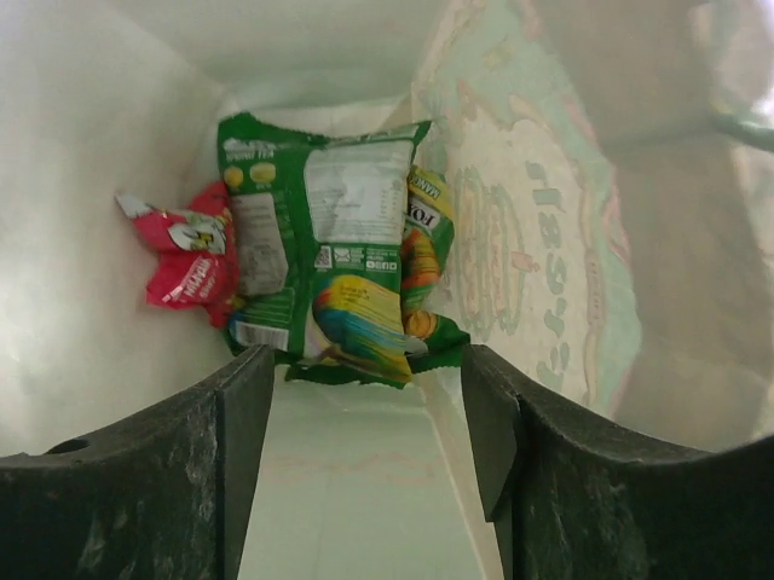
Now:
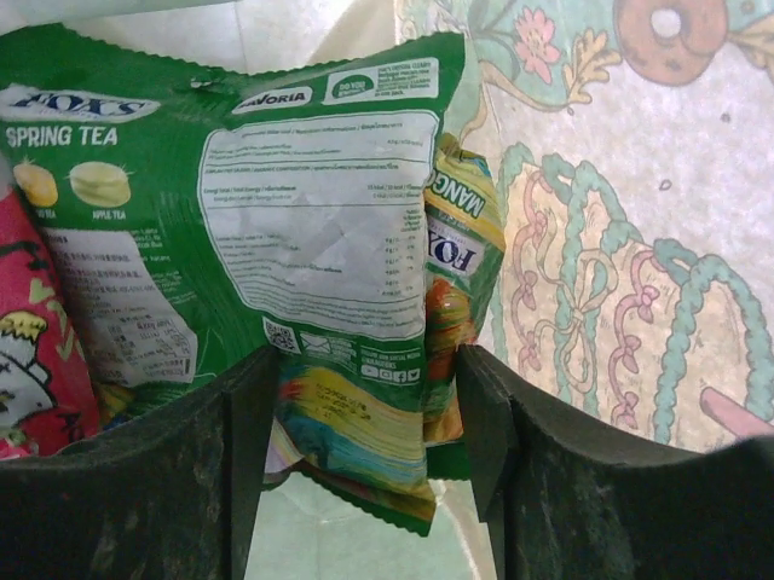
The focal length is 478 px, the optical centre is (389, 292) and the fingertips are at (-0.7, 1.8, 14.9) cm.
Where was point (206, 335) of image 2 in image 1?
[292, 262]
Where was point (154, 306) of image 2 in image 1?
[273, 238]
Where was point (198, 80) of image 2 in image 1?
[311, 138]
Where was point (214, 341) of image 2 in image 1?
[295, 266]
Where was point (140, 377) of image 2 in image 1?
[254, 289]
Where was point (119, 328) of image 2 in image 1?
[252, 252]
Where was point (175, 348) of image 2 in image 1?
[276, 271]
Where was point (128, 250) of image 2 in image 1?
[268, 203]
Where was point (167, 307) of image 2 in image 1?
[279, 240]
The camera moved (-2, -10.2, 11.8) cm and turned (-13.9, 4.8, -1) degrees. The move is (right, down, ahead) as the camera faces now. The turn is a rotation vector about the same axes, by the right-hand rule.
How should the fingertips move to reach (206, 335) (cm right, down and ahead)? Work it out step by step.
In image 1: (292, 262)
Lens distortion: small
Without the rotation = (292, 262) rotated by (13.9, -4.8, 1) degrees = (245, 137)
Shift in y = 137 - 335 = -198 px
Pixels from centre = 137 - 292 = -155 px
Depth = (focal length * move down - pixels from centre * move ahead) / shift = (478 * (-10.2) - (-155) * 11.8) / (-198) = (-4875.6 - (-1829)) / (-198) = -3046.6 / (-198) = 15.4 cm
Right of the camera = (x - centre x) * depth / focal length = (206 - 389) * 15.4 / 478 = -5.9 cm
Down from the camera = (y - centre y) * depth / focal length = (335 - 292) * 15.4 / 478 = 1.4 cm
Offset = (right, down, depth) - fingertips = (-5.9, 1.4, 15.4) - (-0.7, 1.8, 14.9) = (-5.2, -0.4, 0.5) cm
Would closing now pinch that exact spot? no
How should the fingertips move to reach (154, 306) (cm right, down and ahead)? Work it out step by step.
In image 1: (273, 238)
Lens distortion: small
Without the rotation = (273, 238) rotated by (13.9, -4.8, 1) degrees = (223, 109)
Shift in y = 109 - 306 = -197 px
Pixels from centre = 109 - 292 = -183 px
Depth = (focal length * move down - pixels from centre * move ahead) / shift = (478 * (-10.2) - (-183) * 11.8) / (-197) = (-4875.6 - (-2159.4)) / (-197) = -2716.2 / (-197) = 13.8 cm
Right of the camera = (x - centre x) * depth / focal length = (154 - 389) * 13.8 / 478 = -6.8 cm
Down from the camera = (y - centre y) * depth / focal length = (306 - 292) * 13.8 / 478 = 0.4 cm
Offset = (right, down, depth) - fingertips = (-6.8, 0.4, 13.8) - (-0.7, 1.8, 14.9) = (-6.1, -1.4, -1.1) cm
Would closing now pinch that exact spot? no
